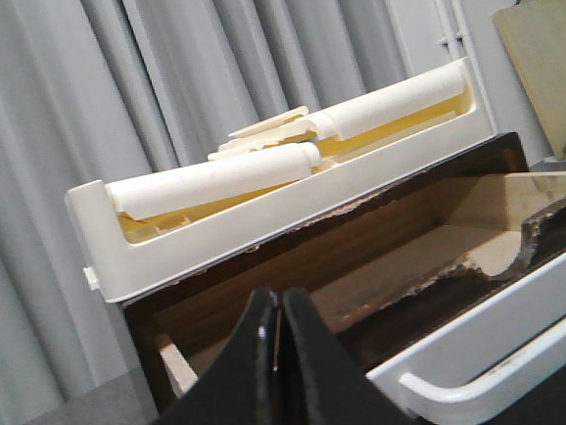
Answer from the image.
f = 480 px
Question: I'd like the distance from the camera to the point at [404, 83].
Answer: about 38.2 centimetres

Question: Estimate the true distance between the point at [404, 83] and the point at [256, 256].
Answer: about 18.8 centimetres

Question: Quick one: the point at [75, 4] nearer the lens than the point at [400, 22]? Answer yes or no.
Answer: yes

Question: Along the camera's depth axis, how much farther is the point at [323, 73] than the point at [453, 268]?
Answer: about 77.0 centimetres

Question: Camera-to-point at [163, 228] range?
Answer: about 29.9 centimetres

